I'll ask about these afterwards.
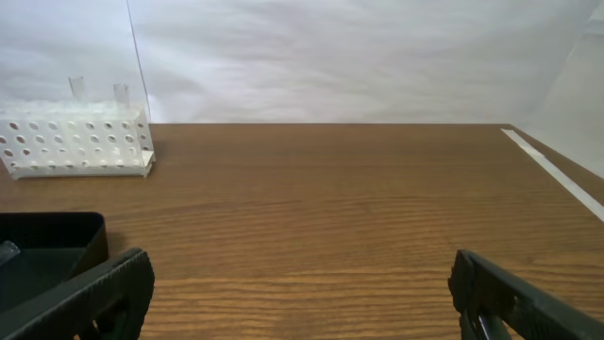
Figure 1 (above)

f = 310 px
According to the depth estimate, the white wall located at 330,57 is 22.6 inches from the camera.
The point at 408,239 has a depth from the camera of 14.3 inches.
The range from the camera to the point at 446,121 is 26.7 inches.
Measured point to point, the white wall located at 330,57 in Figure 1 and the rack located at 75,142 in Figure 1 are 16.9 inches apart.
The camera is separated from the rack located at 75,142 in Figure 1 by 16.1 inches.
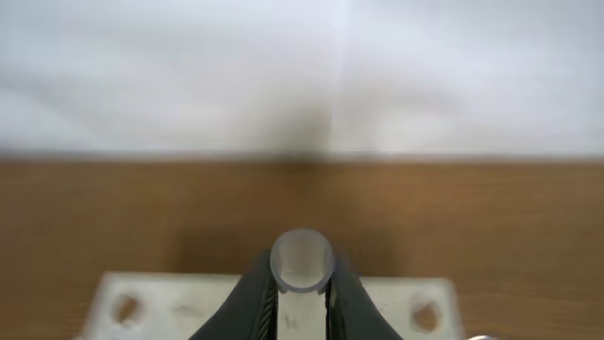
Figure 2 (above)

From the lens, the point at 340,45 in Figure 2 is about 8.6 inches away.
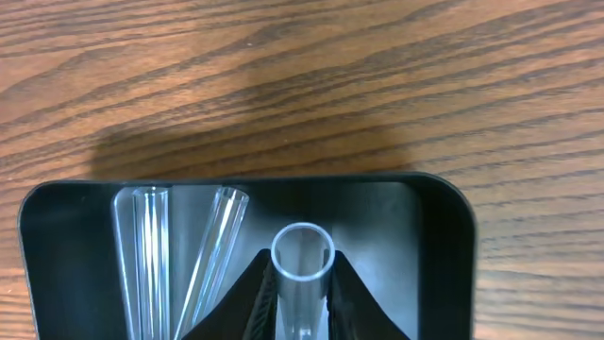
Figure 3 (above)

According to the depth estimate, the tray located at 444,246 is 5.2 inches from the camera.
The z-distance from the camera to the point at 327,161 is 6.0 inches.
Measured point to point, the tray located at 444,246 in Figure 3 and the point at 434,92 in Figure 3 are 2.8 inches apart.
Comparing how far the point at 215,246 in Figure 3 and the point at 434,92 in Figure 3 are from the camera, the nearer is the point at 434,92 in Figure 3.
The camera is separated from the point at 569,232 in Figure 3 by 5.5 inches.
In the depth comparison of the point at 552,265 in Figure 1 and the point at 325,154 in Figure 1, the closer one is the point at 552,265 in Figure 1.
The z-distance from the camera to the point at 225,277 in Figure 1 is 12.0 inches.
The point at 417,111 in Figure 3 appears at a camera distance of 5.7 inches.
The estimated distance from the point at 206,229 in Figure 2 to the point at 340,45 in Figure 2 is 7.5 inches.
